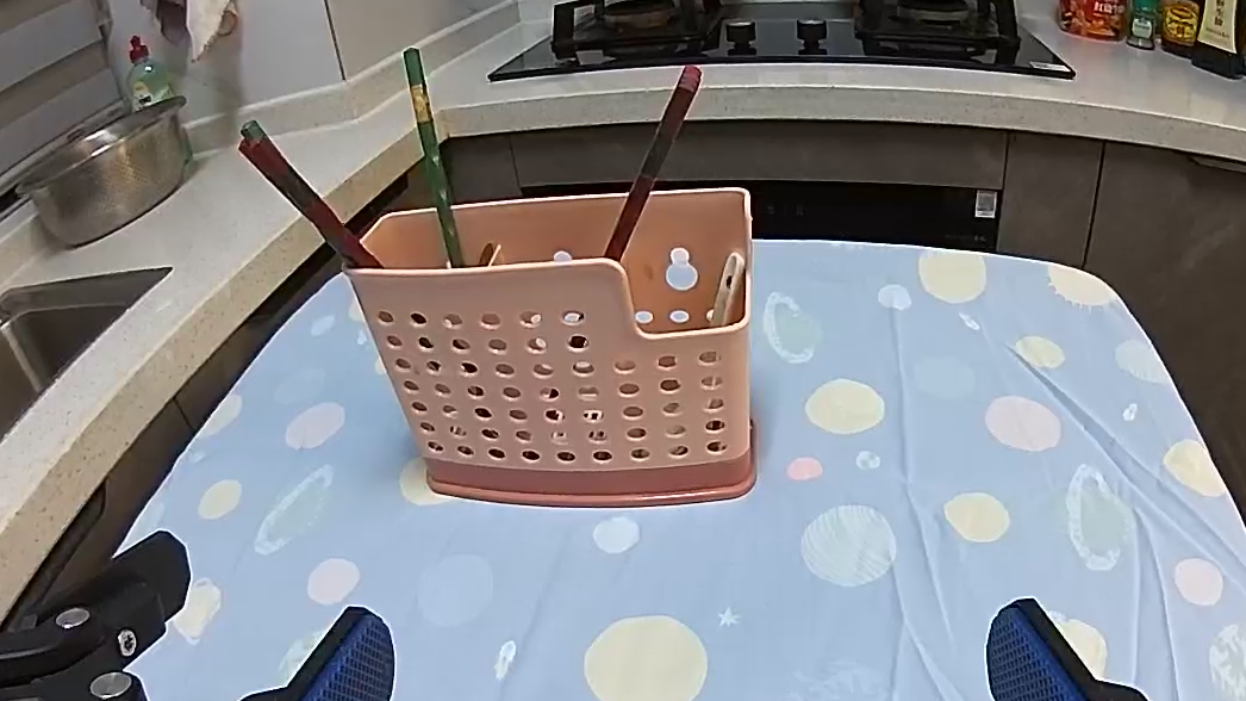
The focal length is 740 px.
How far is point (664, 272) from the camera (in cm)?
36.0
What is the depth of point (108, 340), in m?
0.468
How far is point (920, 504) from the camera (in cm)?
36.1
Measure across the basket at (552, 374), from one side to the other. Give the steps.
True size ~ 15.5 cm
Opposite edges: (546, 198), (564, 504)
Size in the image = sqrt((564 - 546)**2 + (504 - 198)**2) = 307 px
